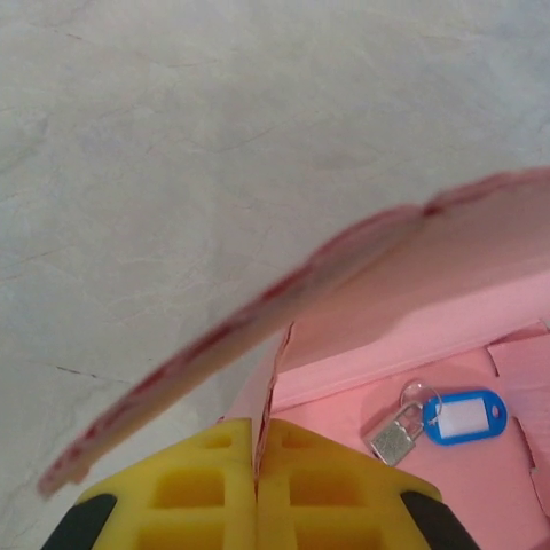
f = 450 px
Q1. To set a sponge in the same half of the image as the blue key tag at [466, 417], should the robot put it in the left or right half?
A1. Right

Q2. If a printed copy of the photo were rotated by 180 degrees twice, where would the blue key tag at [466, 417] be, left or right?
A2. Right

